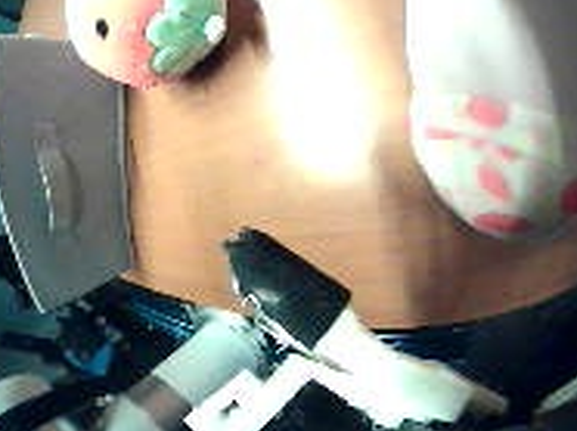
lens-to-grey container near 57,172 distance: 16.5 cm
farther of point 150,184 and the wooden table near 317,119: point 150,184
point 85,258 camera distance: 23.7 cm
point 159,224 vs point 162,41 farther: point 159,224
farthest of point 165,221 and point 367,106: point 165,221
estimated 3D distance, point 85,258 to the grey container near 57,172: 12.8 cm
